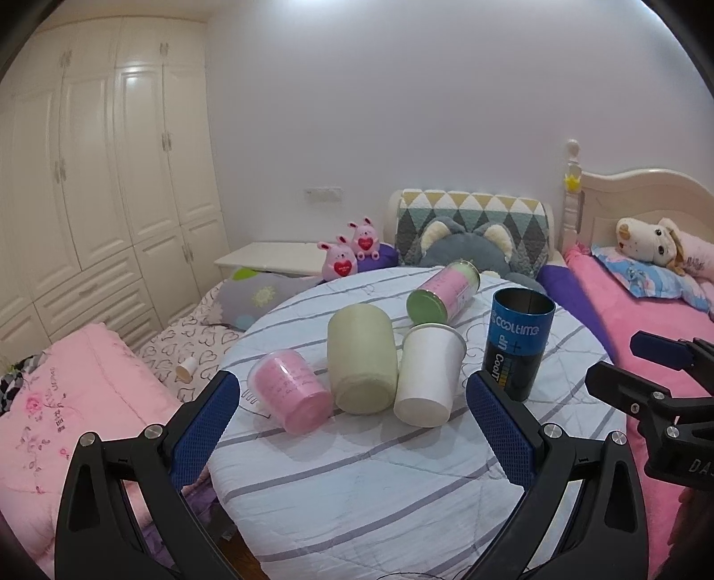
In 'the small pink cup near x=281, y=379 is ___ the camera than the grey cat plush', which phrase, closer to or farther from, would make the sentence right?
closer to
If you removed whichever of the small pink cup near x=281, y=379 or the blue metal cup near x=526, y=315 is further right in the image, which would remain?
the small pink cup
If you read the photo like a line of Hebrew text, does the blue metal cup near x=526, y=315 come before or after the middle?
before
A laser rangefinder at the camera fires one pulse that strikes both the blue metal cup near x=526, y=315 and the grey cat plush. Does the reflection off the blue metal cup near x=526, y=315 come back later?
no
